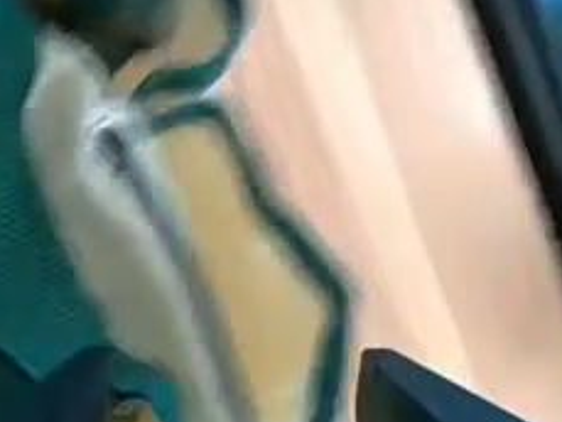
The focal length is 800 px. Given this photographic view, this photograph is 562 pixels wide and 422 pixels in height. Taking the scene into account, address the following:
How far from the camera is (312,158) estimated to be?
26.0 cm

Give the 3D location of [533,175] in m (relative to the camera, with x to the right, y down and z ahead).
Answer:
(0.087, -0.012, 0.296)

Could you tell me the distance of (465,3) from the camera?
0.966ft

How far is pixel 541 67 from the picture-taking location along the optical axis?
299mm

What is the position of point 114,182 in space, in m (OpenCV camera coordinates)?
(-0.027, -0.005, 0.127)

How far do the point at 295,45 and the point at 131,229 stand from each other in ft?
0.502

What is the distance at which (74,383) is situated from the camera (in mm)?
87

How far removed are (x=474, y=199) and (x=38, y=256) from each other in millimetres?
187

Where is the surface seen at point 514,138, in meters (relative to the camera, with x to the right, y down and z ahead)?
(0.079, -0.025, 0.291)

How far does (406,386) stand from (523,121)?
0.724 ft

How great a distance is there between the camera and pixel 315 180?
259 millimetres

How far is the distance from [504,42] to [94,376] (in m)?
0.241

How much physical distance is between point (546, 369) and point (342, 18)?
0.444 feet

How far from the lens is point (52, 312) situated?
0.125 m

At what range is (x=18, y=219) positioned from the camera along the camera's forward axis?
0.124 metres

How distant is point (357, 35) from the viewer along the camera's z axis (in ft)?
0.903

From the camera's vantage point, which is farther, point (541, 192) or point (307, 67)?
point (541, 192)

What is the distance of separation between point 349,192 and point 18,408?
191 mm

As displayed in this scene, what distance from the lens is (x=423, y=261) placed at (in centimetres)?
26.8
